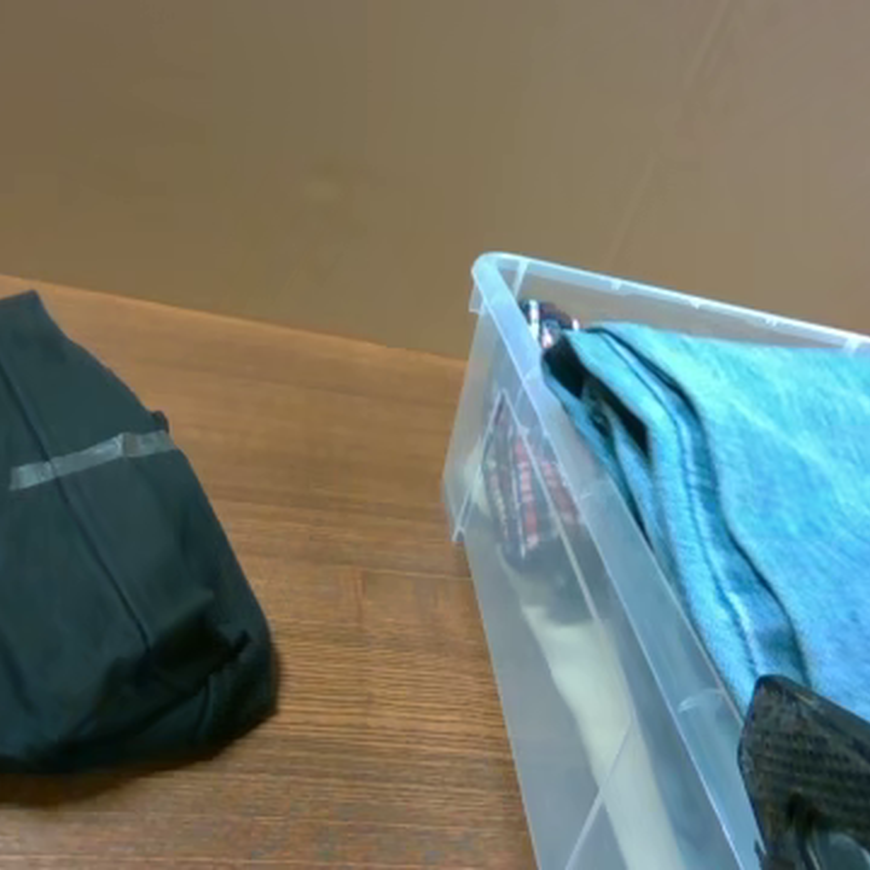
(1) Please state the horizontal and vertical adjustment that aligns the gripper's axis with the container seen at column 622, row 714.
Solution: Go 72 mm right and 96 mm down.
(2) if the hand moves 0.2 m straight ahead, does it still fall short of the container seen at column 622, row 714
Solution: no
